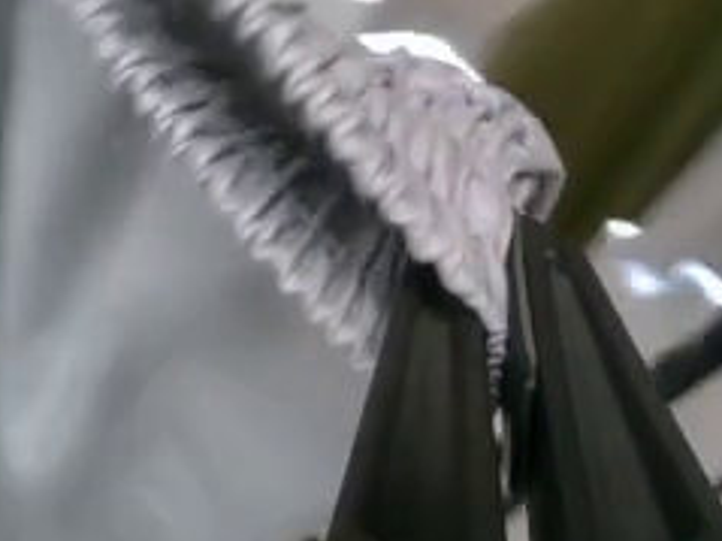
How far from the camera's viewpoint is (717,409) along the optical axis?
1.400 metres

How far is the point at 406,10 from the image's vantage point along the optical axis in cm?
153.1

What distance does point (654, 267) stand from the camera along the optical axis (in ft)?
4.917

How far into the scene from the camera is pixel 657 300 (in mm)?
1476
